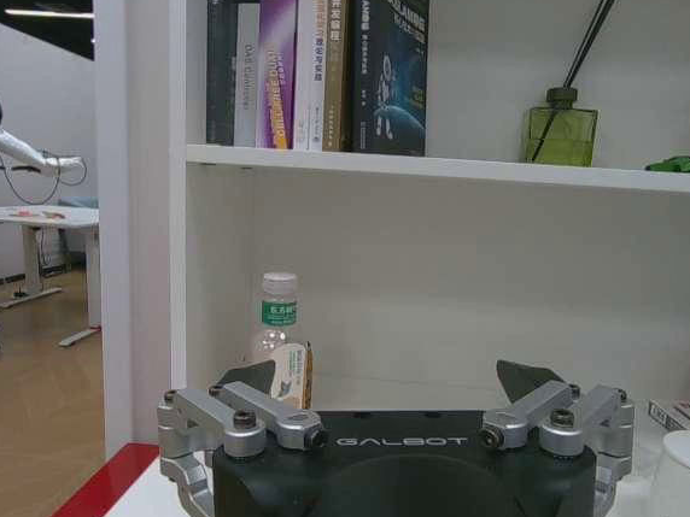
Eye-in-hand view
Q: what depth is the surface at (231, 346) at
A. 388 millimeters
B. 669 millimeters
C. 1155 millimeters
D. 1995 millimeters
A: B
Q: quick check: the surface at (112, 35) or the surface at (27, 148) closer to cam?
A. the surface at (27, 148)
B. the surface at (112, 35)
A: B
Q: At what distance from the camera does the surface at (54, 344) appear?
A. 10436 millimeters
B. 1471 millimeters
C. 5431 millimeters
D. 2826 millimeters
A: D
Q: From the surface at (112, 35), how far is the surface at (661, 497)?
A. 1627 millimeters
B. 882 millimeters
A: B
Q: closer to camera: the surface at (542, 124) or the surface at (179, 76)?
A. the surface at (542, 124)
B. the surface at (179, 76)
A: B
Q: Let me know whether the surface at (661, 497) is farther from the camera than 960 millimeters.
A. Yes
B. No
A: B
